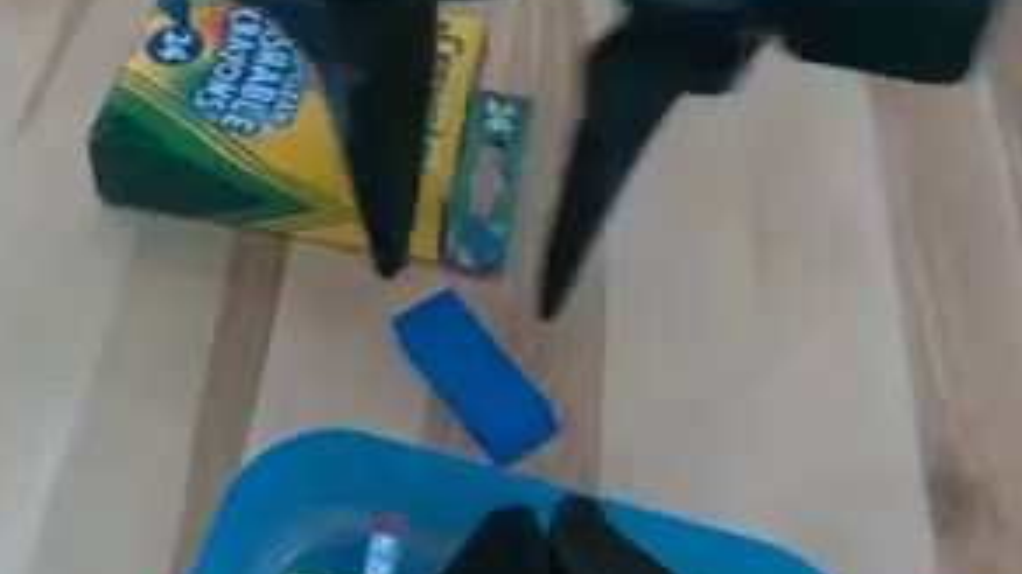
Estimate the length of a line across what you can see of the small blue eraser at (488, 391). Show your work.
True span ~ 5.2 cm
Edge pixels: (415, 305), (535, 446)
Apparent span = sqrt((535 - 415)**2 + (446 - 305)**2) = 185 px
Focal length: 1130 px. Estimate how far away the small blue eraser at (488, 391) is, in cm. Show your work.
Distance from the camera = focal length * true span / apparent span = 1130 * 5.2 / 185 = 31.8 cm
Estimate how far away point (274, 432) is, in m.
0.290
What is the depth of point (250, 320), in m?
0.309
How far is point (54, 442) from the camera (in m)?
0.283
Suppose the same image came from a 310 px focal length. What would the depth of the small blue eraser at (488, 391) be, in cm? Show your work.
Distance from the camera = focal length * true span / apparent span = 310 * 5.2 / 185 = 8.7 cm
